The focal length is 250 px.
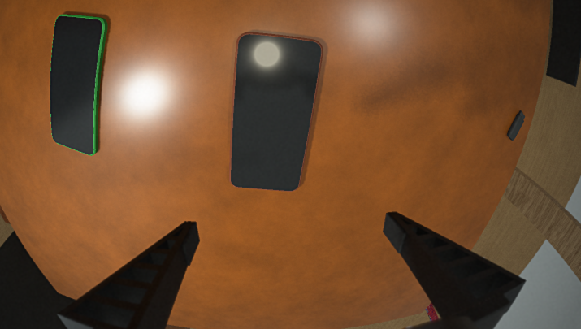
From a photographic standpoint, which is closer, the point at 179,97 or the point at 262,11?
the point at 262,11

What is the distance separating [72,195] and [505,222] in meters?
3.051

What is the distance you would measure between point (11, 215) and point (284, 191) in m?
0.543

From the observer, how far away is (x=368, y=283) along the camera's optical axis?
0.380 metres

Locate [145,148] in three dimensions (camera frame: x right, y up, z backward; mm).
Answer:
(-151, 16, -228)

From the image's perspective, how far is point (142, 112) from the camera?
0.689 feet

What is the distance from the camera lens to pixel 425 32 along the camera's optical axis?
19.7 cm

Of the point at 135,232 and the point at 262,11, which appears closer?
the point at 262,11

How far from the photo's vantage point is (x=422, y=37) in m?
0.199

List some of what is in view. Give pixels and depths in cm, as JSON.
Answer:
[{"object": "plug", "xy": [516, 126], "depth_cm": 24.9}, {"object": "phone", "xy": [272, 110], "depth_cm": 21.5}]

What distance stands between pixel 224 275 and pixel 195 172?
18.0cm

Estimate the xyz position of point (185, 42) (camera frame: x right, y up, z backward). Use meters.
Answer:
(-0.090, 0.106, -0.185)

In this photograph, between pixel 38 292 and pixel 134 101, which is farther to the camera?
pixel 38 292

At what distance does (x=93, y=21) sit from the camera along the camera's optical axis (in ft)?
0.496

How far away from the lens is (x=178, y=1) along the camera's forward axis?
0.543ft

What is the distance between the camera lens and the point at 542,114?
129.7cm

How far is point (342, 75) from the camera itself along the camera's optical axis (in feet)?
0.699

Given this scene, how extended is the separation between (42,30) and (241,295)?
46.4cm
